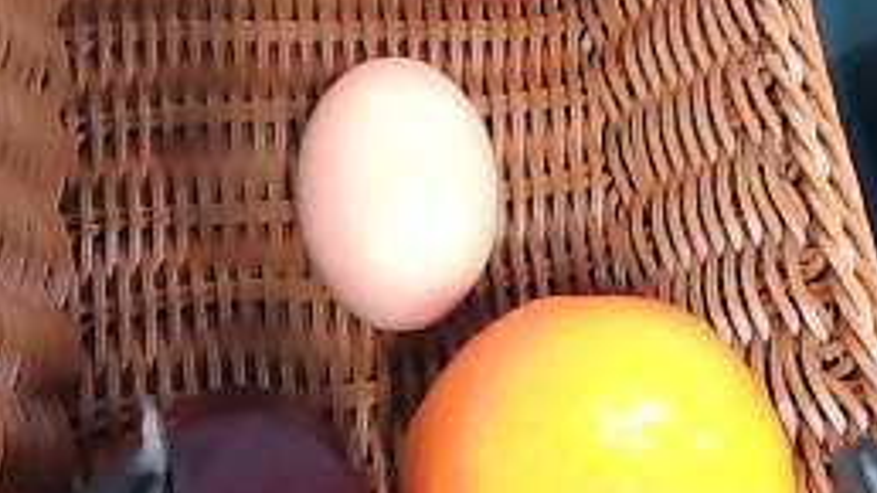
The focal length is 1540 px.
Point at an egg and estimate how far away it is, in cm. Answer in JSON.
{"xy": [399, 188], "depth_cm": 32.2}
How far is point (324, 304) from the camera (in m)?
0.349
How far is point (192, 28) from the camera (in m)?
0.366
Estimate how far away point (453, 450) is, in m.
0.293
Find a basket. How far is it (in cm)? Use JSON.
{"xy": [96, 86], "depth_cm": 35.3}
